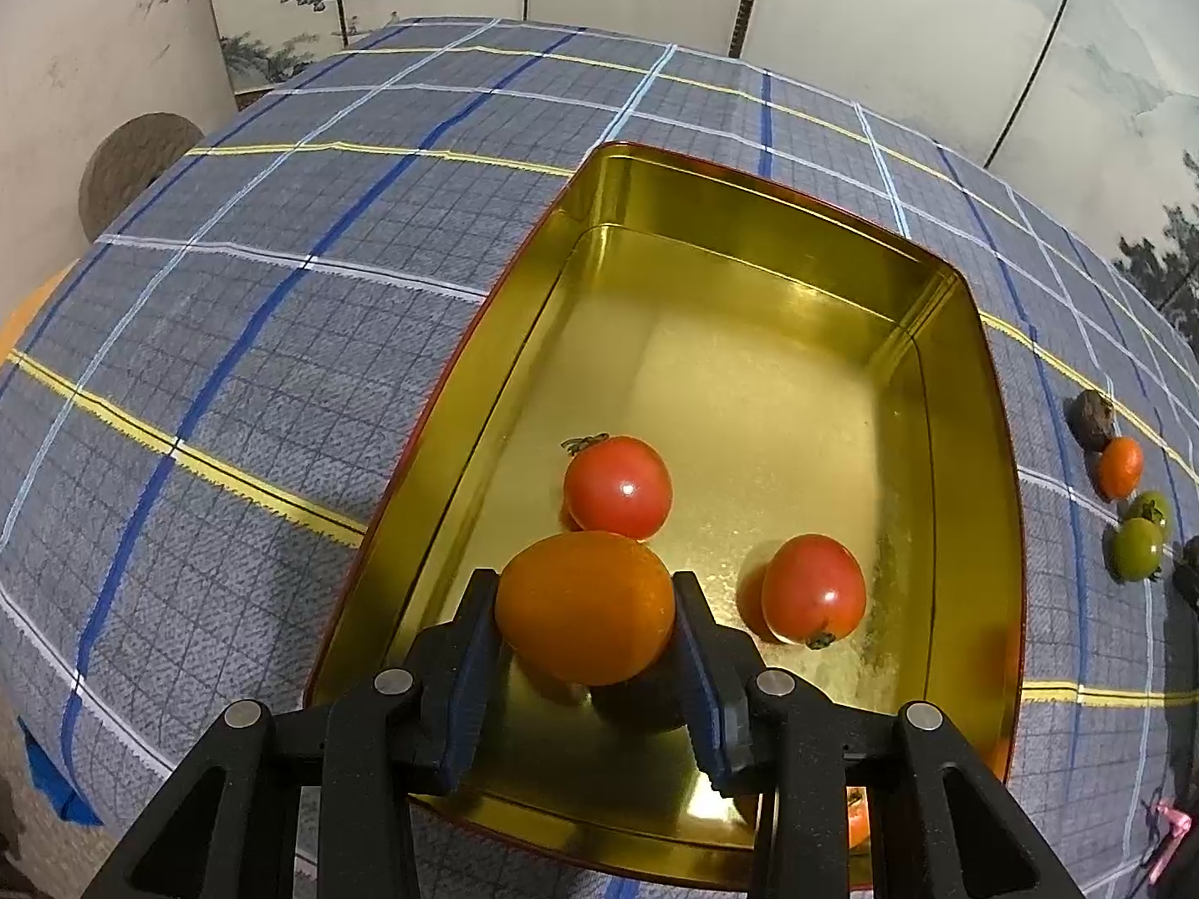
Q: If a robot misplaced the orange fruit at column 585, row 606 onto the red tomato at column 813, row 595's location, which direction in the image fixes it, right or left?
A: Left.
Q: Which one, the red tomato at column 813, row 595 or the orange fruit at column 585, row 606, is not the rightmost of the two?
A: The orange fruit.
